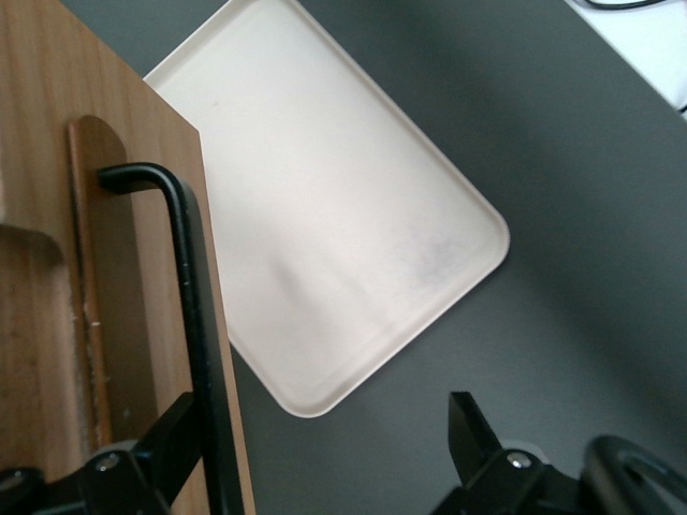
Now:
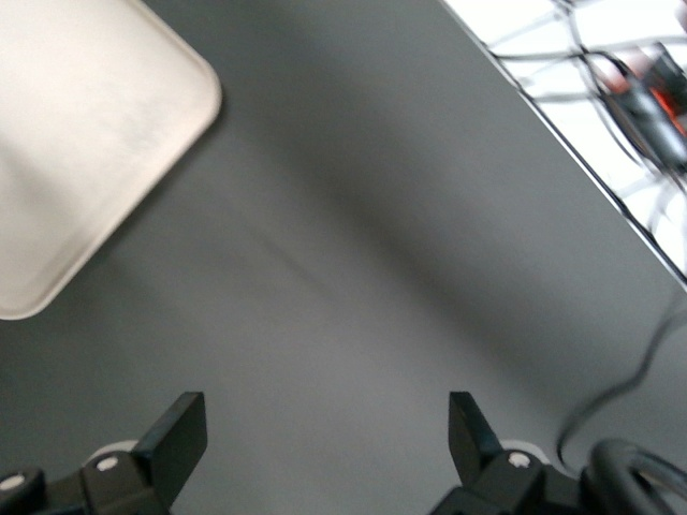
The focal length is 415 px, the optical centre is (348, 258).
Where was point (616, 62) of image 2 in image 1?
out of view
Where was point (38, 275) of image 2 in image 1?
[325, 381]
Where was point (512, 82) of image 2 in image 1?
out of view
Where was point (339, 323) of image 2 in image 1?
hidden
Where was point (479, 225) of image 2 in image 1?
out of view
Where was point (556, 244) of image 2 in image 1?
out of view
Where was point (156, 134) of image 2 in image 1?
[444, 271]
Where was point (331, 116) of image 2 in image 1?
[611, 269]
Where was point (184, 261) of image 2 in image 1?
[451, 389]
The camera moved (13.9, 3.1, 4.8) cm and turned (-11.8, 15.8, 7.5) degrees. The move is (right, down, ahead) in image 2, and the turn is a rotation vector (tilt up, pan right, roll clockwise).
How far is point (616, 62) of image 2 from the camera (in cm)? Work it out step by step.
In image 1: out of view, so can't triangulate
Depth: about 40.8 cm
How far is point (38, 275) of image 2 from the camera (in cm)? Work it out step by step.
In image 1: (325, 381)
Lens distortion: small
Without the rotation = (325, 381) rotated by (11.8, -15.8, -7.5) degrees = (220, 305)
Disparity in x = 220 - 38 = 182 px
Pixels from centre = 220 - 348 = -128 px
Depth = (focal length * move right - pixels from centre * move ahead) / disparity = (415 * 13.9 - (-128) * 4.8) / 182 = (5768.5 - (-614.4)) / 182 = 6382.9 / 182 = 35.1 cm
